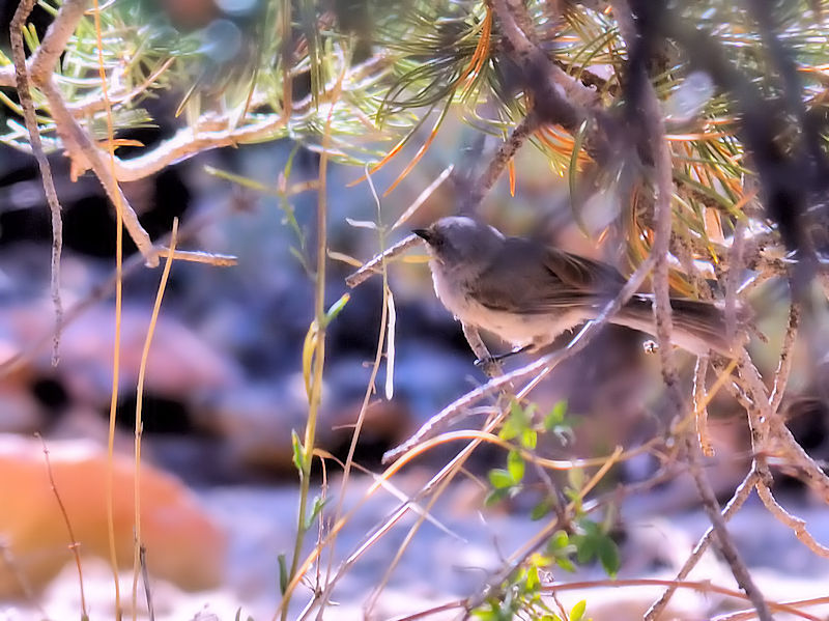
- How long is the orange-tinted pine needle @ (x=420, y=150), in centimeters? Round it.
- That's around 4 centimeters.
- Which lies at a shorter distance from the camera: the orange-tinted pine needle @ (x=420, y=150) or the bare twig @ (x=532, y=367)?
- Should be the bare twig.
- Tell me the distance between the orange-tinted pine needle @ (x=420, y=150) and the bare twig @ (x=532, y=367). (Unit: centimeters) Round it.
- About 13 centimeters, straight-line.
